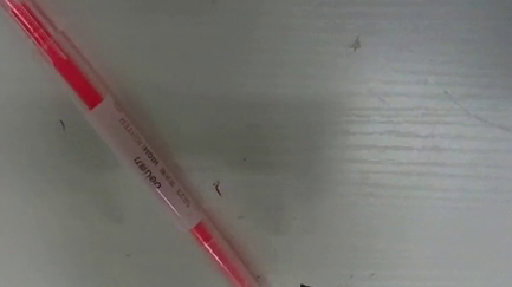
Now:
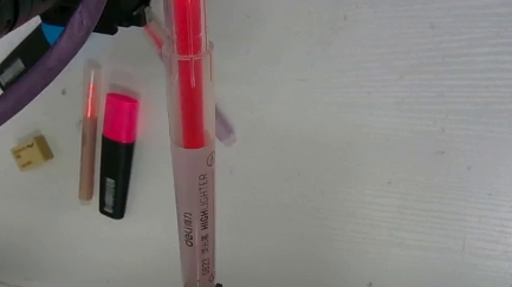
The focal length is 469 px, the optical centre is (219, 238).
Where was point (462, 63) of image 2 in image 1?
out of view
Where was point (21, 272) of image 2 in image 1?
out of view
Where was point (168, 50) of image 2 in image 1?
moved
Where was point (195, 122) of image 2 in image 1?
moved
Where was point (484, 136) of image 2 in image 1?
out of view
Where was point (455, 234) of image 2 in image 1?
out of view
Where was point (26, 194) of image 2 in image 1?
out of view
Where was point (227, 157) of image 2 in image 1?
out of view
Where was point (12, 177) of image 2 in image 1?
out of view
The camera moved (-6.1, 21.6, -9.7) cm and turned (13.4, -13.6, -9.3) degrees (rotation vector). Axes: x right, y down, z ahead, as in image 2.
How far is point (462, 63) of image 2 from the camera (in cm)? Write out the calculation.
Match in image 1: out of view, so can't triangulate
Depth ≈ 27.2 cm
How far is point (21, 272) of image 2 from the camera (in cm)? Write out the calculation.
Match in image 1: out of view, so can't triangulate
Depth ≈ 49.4 cm
